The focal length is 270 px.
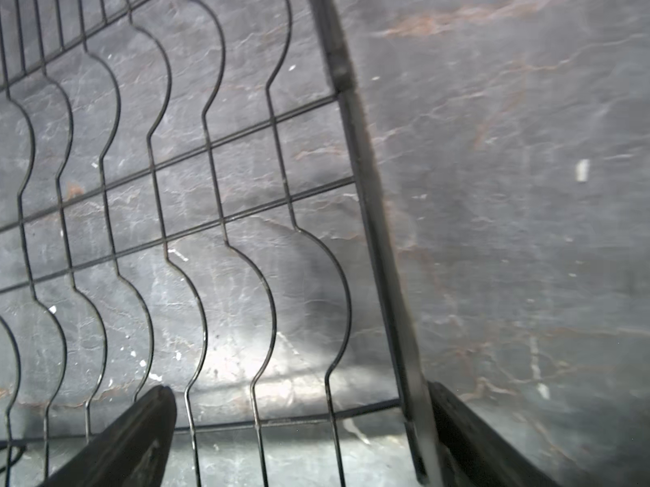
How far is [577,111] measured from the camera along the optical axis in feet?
0.424

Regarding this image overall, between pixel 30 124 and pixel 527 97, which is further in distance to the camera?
pixel 30 124

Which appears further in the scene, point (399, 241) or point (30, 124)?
point (30, 124)

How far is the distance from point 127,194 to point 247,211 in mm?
88

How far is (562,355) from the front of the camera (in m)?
0.127

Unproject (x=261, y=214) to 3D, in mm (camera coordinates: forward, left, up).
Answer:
(150, 36, 15)

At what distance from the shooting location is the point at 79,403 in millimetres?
172

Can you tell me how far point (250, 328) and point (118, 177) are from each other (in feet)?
0.427

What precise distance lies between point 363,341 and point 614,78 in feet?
0.490

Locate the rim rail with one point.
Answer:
[374, 235]

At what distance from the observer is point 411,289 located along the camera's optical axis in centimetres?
13.7

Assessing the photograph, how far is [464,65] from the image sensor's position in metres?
0.136

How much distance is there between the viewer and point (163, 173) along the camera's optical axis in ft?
0.529

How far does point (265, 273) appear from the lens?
14.9 cm

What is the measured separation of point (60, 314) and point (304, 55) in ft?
0.759

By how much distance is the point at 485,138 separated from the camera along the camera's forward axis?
0.134 meters

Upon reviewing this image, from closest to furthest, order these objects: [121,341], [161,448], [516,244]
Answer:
[161,448] < [516,244] < [121,341]

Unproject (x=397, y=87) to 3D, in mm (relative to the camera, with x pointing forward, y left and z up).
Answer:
(141, -35, 73)
